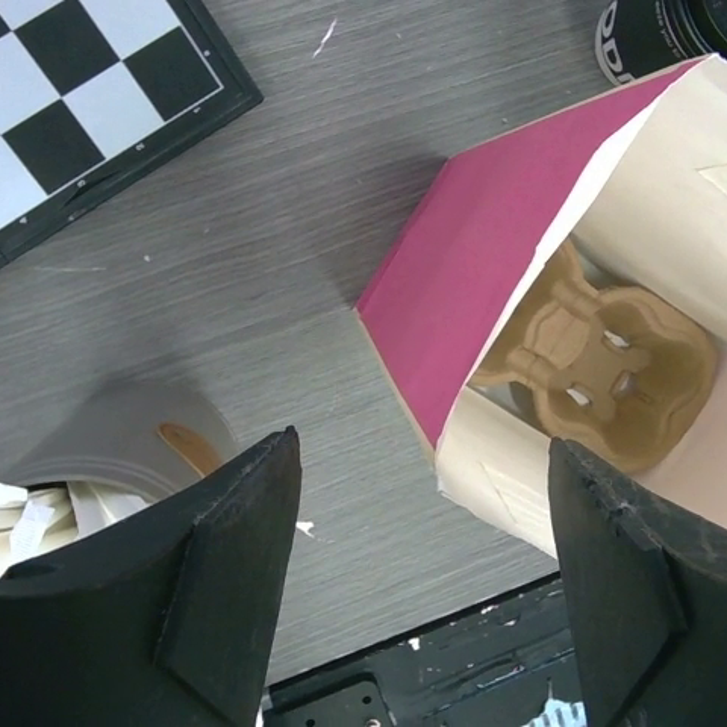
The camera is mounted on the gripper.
**Still short of the brown cup carrier at x=614, y=359 after the jaws advance 9 cm straight ahead?
(A) Yes
(B) No**
(A) Yes

**What lateral offset separates the brown cup carrier at x=614, y=359 from the gripper's fingertips?
(A) 11.7 cm left
(B) 11.7 cm right**
(B) 11.7 cm right

